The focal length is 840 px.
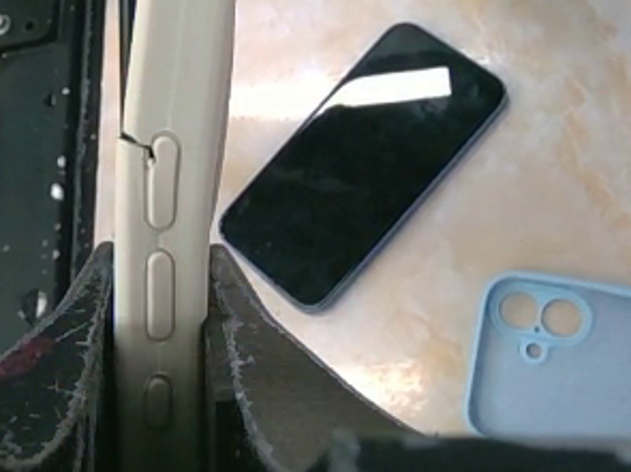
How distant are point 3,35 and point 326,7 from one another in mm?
202

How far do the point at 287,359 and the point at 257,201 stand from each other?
32.8 centimetres

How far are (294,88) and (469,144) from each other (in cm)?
9.6

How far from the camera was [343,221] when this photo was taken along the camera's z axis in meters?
0.41

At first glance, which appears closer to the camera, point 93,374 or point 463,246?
point 93,374

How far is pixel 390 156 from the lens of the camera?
1.355ft

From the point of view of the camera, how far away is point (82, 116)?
18.64 inches

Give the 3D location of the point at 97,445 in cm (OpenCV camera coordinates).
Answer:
(-2.3, 2.2, 8.7)

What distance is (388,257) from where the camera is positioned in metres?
0.41

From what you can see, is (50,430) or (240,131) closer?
(50,430)

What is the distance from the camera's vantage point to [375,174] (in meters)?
0.41

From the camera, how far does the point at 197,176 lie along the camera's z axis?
101 millimetres

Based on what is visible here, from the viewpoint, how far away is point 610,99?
0.40 metres

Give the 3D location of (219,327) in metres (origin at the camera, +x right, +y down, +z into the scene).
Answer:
(-0.012, 0.011, 0.105)

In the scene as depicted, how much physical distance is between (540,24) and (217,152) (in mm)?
353

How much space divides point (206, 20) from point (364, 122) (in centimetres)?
32.8

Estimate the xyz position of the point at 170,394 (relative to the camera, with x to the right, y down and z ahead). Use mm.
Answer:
(-18, 20, 105)

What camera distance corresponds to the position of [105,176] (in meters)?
0.46

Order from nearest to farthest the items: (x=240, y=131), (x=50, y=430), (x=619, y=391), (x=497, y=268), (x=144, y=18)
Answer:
(x=50, y=430) < (x=144, y=18) < (x=619, y=391) < (x=497, y=268) < (x=240, y=131)

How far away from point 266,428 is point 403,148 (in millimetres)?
345

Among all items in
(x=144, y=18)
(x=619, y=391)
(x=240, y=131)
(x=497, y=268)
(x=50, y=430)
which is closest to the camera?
(x=50, y=430)

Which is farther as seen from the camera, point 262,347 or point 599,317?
point 599,317

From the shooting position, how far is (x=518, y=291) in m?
0.39
